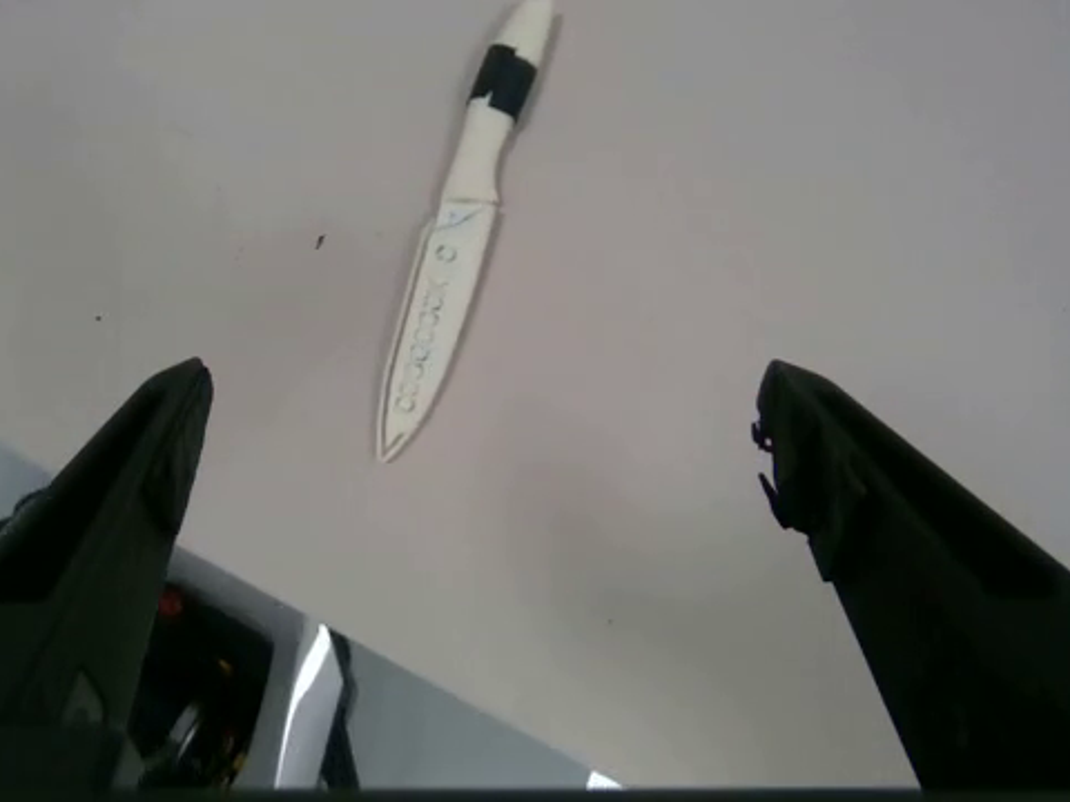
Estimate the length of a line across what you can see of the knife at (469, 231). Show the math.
Real size ≈ 2.3 cm
Edge pixels: (431, 220), (491, 238)
Size in the image = √((491 - 431)² + (238 - 220)²) = 63 px
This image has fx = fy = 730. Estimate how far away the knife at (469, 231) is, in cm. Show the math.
Distance from the camera = focal length · real size / size in the image = 730 · 2.3 / 63 = 26.7 cm
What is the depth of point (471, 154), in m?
0.269
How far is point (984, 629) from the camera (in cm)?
7.1
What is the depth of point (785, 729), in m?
0.248
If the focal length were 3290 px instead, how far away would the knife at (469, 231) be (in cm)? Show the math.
Distance from the camera = focal length · real size / size in the image = 3290 · 2.3 / 63 = 120.1 cm
